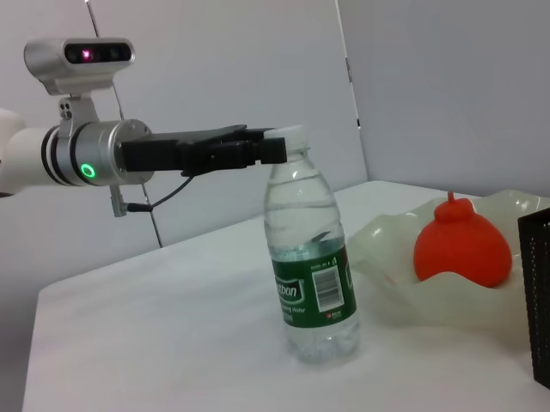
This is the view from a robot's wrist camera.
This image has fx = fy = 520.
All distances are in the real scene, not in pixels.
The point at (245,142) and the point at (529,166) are 0.435 m apart.
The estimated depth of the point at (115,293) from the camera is 0.679 m.
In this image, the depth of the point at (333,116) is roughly 0.939 m.
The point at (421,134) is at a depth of 0.815 m.
